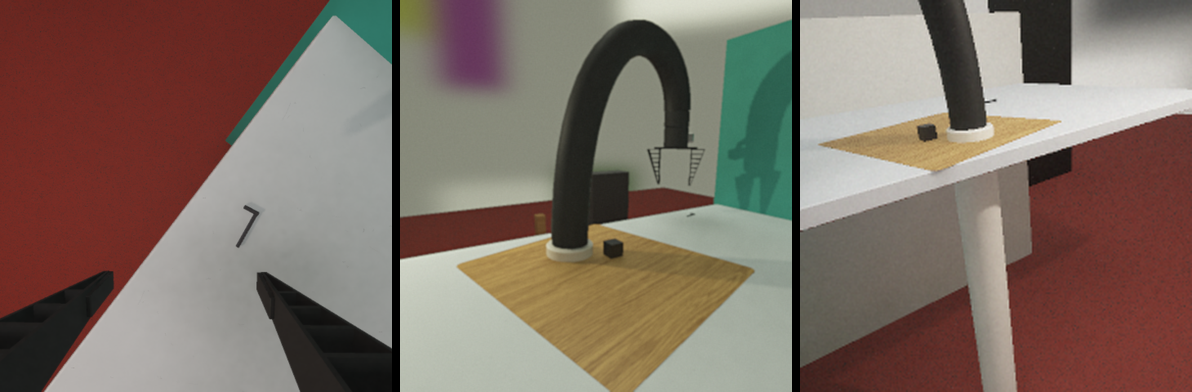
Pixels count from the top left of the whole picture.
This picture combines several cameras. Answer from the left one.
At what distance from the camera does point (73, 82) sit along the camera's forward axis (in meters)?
1.059

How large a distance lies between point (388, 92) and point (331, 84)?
5.1 centimetres

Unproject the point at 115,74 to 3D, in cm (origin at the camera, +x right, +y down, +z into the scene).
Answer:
(-37.4, -56.5, 104.7)

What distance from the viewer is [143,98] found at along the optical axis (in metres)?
1.055

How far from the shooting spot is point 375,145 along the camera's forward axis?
0.197 m

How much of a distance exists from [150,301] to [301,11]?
1.312 metres

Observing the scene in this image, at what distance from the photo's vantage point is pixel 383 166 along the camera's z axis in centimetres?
19.8

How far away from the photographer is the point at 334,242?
208 mm

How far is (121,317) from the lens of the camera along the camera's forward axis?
22.5 cm

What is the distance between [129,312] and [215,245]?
4.36 inches

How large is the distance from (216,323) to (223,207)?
0.389ft

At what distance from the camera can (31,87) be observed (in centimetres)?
106.8

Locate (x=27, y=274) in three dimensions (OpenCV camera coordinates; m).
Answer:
(-0.878, 0.412, 1.182)

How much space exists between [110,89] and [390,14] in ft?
3.654

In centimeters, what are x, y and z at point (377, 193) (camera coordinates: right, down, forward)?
(16.9, -0.2, 20.1)

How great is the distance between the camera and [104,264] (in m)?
1.161

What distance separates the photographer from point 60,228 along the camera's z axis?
3.761 ft
